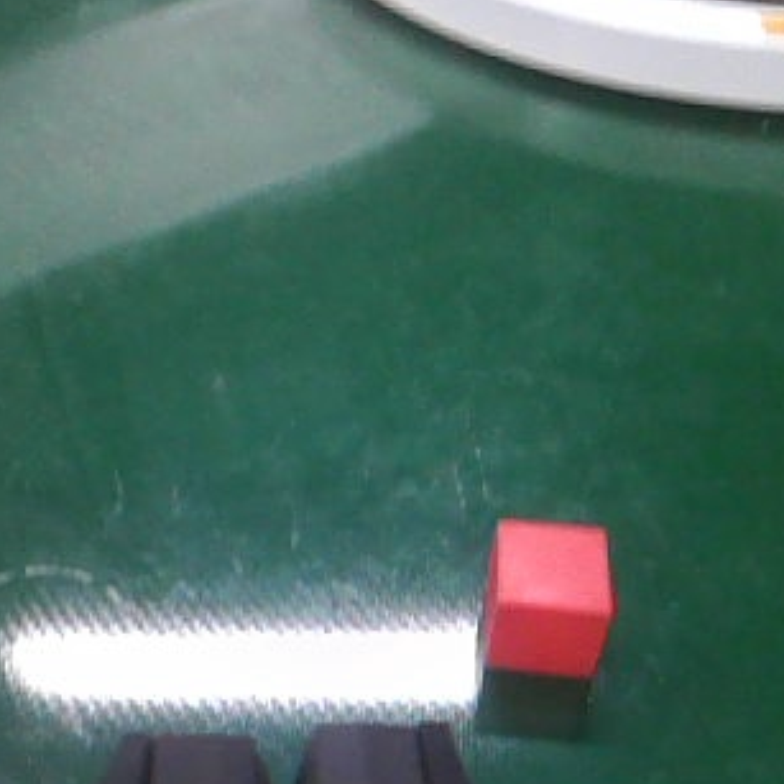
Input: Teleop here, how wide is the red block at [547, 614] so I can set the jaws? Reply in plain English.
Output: I'd estimate 3.6 cm.
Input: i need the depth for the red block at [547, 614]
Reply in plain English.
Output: Roughly 38.0 cm from the viewpoint.
